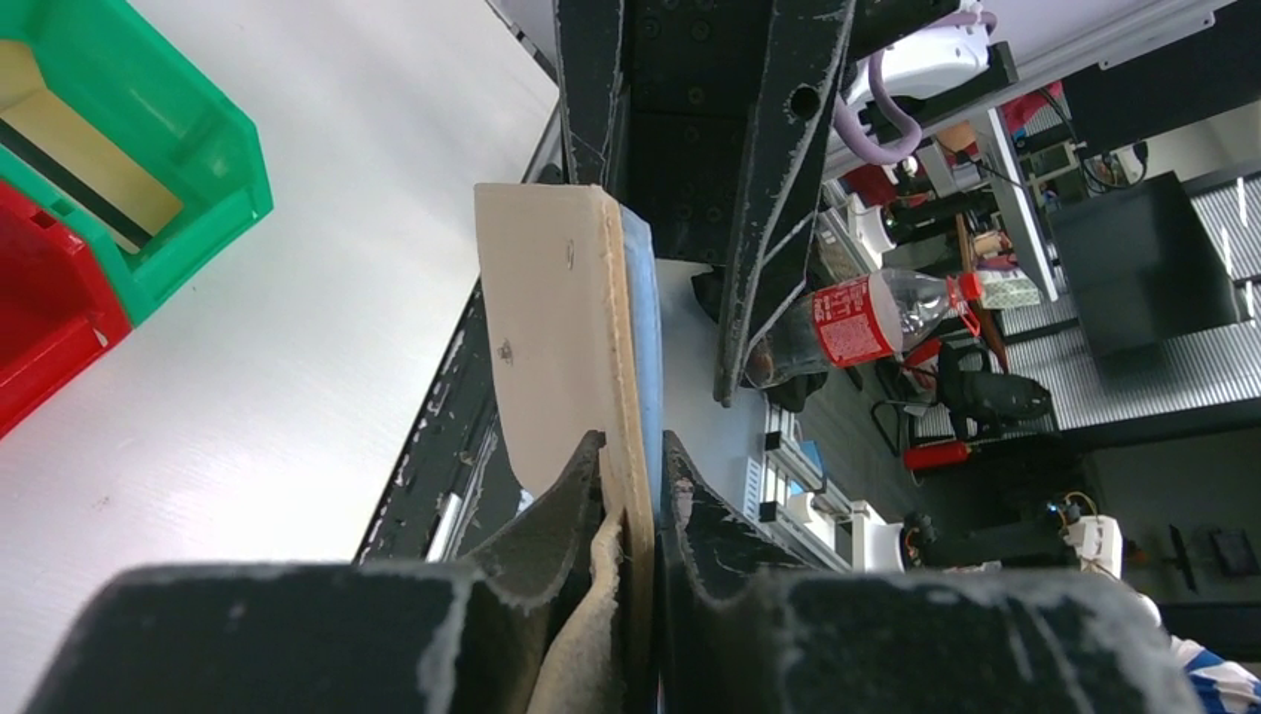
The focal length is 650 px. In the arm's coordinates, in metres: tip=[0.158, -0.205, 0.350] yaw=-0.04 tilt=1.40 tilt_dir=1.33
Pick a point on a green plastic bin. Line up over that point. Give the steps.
Green plastic bin: at (116, 70)
Where the gripper would land: (172, 564)
Error right in the picture ~ -0.105 m
Error up in the picture ~ 0.255 m
Picture right, in the arm's axes = (cos(yaw), sin(yaw)) = (cos(-0.04), sin(-0.04)) = (0.999, -0.040)
Picture up, in the arm's axes = (-sin(yaw), cos(yaw)) = (0.040, 0.999)
Move = error right * picture right + error up * picture up = -0.105 * (0.999, -0.040) + 0.255 * (0.040, 0.999) = (-0.095, 0.259) m
New position = tip + move = (0.158, -0.205) + (-0.095, 0.259) = (0.063, 0.054) m
Distance to move = sqrt((-0.095)**2 + 0.259**2) = 0.276 m
Lined up already (within 0.02 m)? 0.276 >= 0.02, so no
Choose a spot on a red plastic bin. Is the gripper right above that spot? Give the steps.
Red plastic bin: at (63, 319)
Where the gripper would land: (172, 564)
Error right in the picture ~ -0.084 m
Error up in the picture ~ 0.113 m
Picture right, in the arm's axes = (cos(yaw), sin(yaw)) = (cos(-0.04), sin(-0.04)) = (0.999, -0.040)
Picture up, in the arm's axes = (-sin(yaw), cos(yaw)) = (0.040, 0.999)
Move = error right * picture right + error up * picture up = -0.084 * (0.999, -0.040) + 0.113 * (0.040, 0.999) = (-0.079, 0.116) m
New position = tip + move = (0.158, -0.205) + (-0.079, 0.116) = (0.079, -0.089) m
Distance to move = sqrt((-0.079)**2 + 0.116**2) = 0.140 m
Lined up (within 0.02 m)? 0.140 >= 0.02, so no
